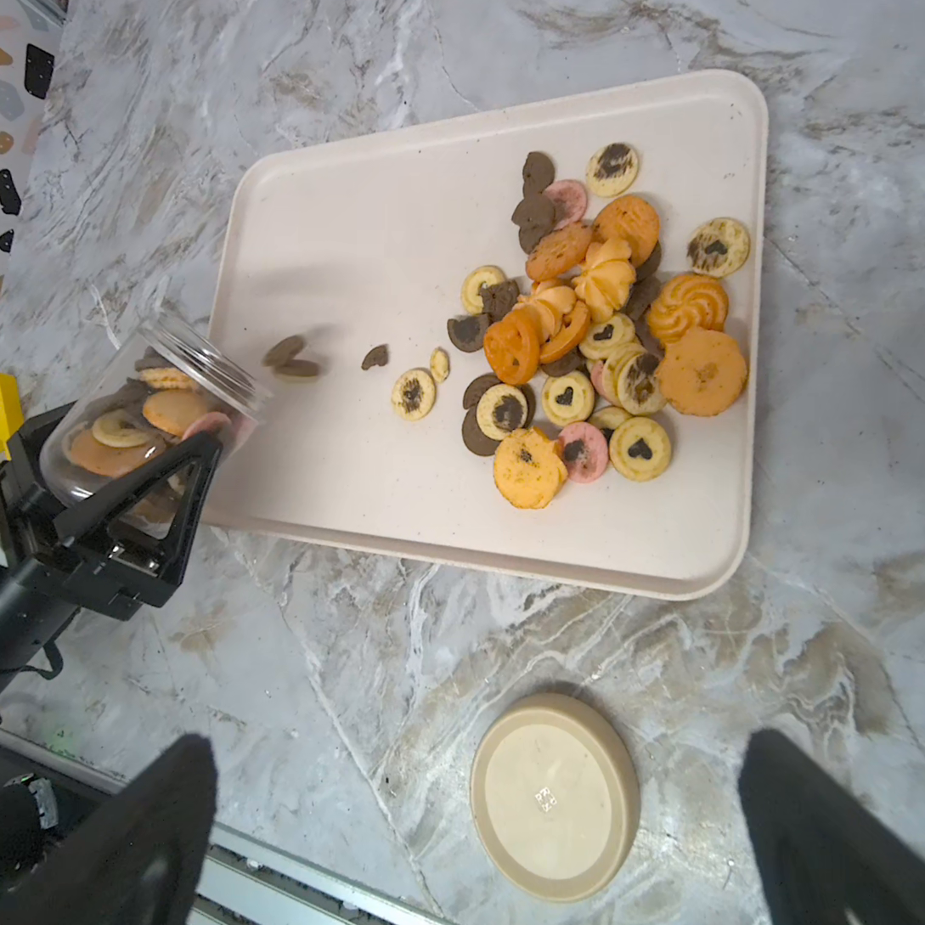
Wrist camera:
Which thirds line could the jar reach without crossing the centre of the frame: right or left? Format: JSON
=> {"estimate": "left"}
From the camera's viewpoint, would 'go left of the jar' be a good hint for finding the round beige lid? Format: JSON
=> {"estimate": "no"}
